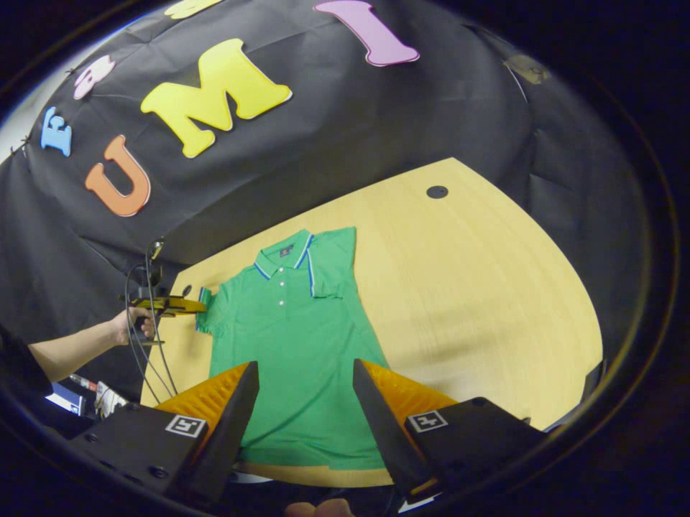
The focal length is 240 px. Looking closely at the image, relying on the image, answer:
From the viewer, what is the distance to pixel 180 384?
0.369 m

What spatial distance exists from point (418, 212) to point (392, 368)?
1.210 ft

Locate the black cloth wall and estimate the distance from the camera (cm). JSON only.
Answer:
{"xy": [342, 136], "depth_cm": 51.1}

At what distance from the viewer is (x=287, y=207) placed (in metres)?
0.660

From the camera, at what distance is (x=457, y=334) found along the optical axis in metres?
0.291

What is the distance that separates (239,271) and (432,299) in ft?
1.659

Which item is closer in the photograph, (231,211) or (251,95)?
(251,95)

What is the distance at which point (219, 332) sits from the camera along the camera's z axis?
0.453m

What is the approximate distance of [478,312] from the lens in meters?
0.299

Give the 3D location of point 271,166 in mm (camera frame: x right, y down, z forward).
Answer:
(-185, -279, 548)

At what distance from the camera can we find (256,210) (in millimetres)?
649

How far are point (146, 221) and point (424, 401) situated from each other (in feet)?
2.966

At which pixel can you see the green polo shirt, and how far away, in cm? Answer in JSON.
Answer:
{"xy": [292, 359], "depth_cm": 35.4}

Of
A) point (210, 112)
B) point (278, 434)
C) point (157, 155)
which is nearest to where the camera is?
point (278, 434)

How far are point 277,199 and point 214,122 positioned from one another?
1.029 ft

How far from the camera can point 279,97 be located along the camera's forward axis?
0.397 meters

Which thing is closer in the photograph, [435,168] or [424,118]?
[424,118]

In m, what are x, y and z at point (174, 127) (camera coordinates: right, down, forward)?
(-0.419, -0.406, 0.386)

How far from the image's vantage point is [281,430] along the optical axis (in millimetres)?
258
